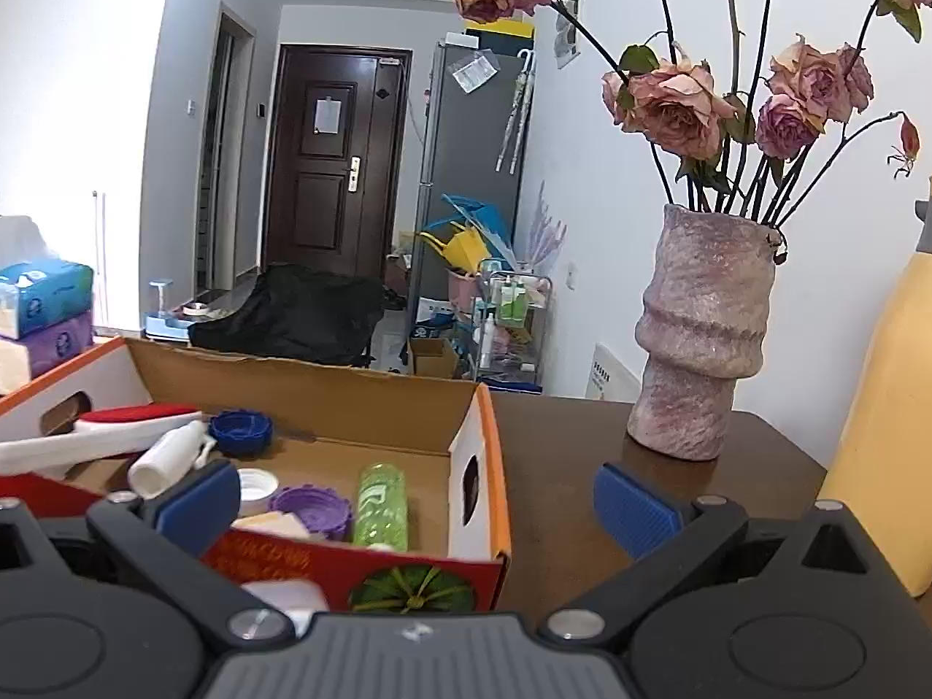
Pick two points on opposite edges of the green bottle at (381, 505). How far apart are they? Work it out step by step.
Physical span ≈ 3.3 cm
Endpoints: (356, 503), (408, 509)
Span in pixels = sqrt((408 - 356)^2 + (509 - 503)^2) = 52 px
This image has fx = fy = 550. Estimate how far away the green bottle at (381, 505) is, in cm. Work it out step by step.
Distance = focal length * physical span / span in pixels = 550 * 3.3 / 52 = 34.9 cm
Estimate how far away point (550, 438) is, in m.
0.52
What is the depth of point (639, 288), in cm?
129.8
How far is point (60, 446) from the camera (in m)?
0.25
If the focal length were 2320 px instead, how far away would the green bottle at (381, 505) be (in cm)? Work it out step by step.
Distance = focal length * physical span / span in pixels = 2320 * 3.3 / 52 = 147.2 cm
